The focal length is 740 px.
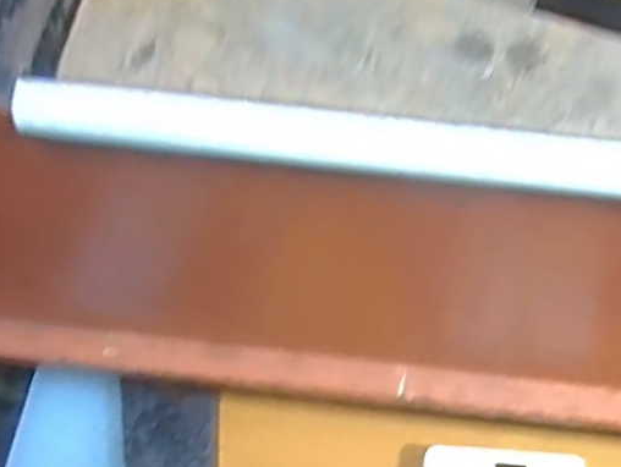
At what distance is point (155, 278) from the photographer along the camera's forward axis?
30.08 inches

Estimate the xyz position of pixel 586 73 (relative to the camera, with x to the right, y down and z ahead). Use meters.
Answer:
(0.114, -0.065, 0.303)

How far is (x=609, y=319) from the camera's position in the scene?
1.914ft

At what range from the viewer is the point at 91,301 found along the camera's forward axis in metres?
0.76

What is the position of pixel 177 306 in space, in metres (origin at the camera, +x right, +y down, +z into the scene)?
(-0.125, 0.076, 0.773)

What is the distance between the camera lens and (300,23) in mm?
333

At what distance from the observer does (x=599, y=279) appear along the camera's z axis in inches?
23.41

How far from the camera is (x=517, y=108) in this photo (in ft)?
0.98

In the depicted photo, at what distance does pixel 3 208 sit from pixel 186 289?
0.17 m

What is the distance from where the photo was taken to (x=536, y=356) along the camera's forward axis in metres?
0.61

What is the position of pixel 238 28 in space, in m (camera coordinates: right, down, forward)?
(-0.026, -0.082, 0.335)

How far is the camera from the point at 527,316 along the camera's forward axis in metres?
0.62

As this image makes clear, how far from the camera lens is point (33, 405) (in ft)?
2.18
